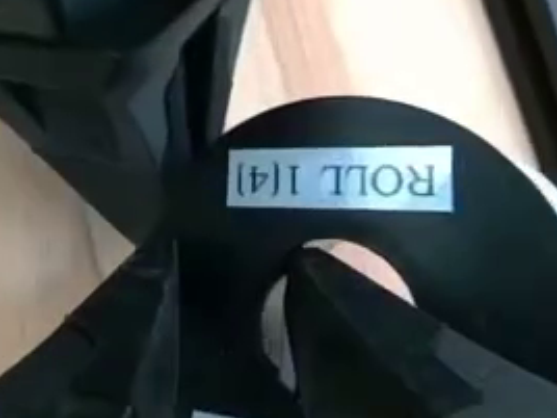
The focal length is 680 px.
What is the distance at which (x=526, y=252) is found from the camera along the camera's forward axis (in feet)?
0.332

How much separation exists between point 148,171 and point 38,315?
50mm

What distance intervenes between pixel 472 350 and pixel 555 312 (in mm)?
31

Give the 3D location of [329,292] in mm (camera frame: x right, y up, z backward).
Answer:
(6, -10, -88)

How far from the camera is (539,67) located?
0.212 metres

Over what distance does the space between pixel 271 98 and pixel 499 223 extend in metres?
0.084

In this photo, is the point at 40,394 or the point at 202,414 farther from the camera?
the point at 202,414

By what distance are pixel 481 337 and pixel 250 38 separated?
10.0 cm

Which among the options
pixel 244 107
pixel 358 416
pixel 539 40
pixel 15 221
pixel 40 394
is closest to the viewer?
pixel 40 394

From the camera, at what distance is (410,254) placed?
0.104 m

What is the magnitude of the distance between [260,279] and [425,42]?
0.121 metres

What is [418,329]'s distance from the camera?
0.079m

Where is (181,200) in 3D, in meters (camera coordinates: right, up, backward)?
(-0.017, 0.001, -0.112)

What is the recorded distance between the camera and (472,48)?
211mm

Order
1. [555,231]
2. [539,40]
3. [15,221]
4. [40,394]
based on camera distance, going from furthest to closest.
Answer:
[539,40]
[15,221]
[555,231]
[40,394]

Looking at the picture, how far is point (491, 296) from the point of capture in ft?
0.334

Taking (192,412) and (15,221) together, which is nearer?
(192,412)

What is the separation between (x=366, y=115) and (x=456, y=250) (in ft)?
0.078

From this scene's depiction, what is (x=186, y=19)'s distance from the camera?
0.278 ft

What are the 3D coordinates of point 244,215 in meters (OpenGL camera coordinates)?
(-0.006, -0.001, -0.109)

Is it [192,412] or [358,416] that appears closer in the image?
[358,416]

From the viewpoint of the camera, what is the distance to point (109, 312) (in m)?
0.076

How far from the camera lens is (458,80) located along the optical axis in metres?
0.206
